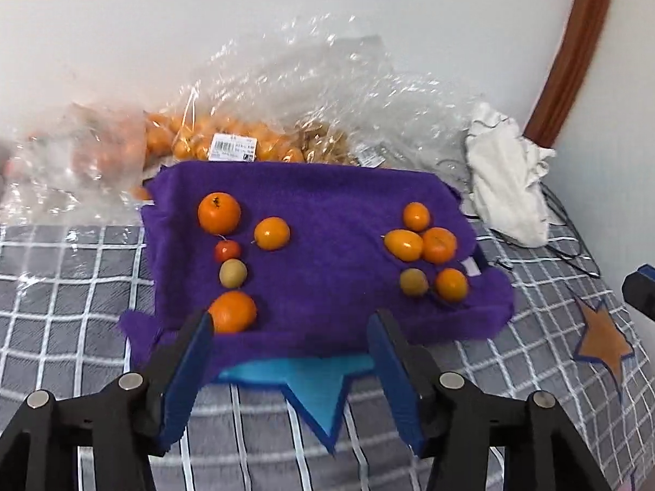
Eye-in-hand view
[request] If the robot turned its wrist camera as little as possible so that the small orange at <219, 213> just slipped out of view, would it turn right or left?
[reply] right
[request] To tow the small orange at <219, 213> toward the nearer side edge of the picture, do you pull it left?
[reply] yes
